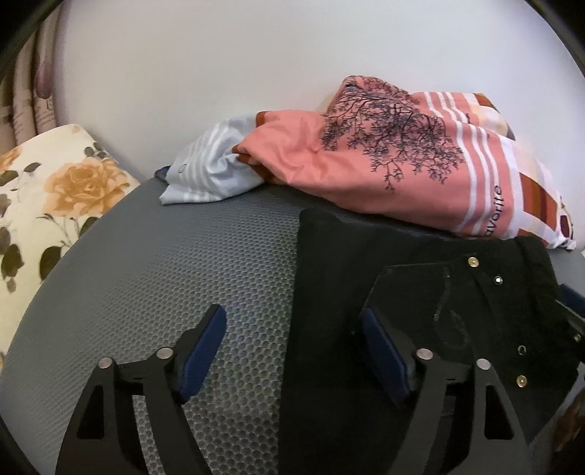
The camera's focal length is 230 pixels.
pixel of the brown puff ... Not in this picture
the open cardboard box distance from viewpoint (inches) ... Not in this picture
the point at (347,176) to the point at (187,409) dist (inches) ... 9.4
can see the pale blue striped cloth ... Yes
